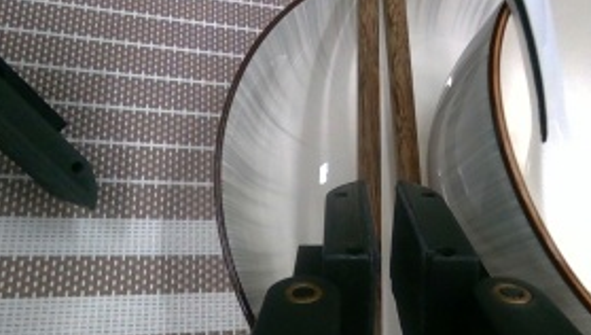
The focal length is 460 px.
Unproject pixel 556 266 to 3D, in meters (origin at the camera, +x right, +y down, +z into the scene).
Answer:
(0.048, 0.018, 0.079)

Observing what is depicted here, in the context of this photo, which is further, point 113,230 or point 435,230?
point 113,230

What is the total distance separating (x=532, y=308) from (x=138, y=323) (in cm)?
10.6

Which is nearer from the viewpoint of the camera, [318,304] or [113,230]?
[318,304]

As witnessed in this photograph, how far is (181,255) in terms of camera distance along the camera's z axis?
0.456 feet

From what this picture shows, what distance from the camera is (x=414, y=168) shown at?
104 mm

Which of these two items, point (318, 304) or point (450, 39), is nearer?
point (318, 304)

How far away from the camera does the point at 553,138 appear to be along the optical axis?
0.12m

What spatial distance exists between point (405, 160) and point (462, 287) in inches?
1.66

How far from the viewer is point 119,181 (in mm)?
144

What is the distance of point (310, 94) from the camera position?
0.512ft

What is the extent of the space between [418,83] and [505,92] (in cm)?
6.3

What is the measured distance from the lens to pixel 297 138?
151mm

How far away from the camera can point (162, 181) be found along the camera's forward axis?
0.483 ft

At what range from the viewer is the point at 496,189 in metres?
0.09

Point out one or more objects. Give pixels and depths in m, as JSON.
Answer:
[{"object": "chopsticks", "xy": [369, 51], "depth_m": 0.119}, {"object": "white spoon handle", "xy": [526, 32], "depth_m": 0.102}, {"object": "plate", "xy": [295, 115], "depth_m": 0.152}]

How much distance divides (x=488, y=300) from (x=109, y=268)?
0.11 metres

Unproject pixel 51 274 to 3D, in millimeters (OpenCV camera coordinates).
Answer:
(-66, 29, 129)
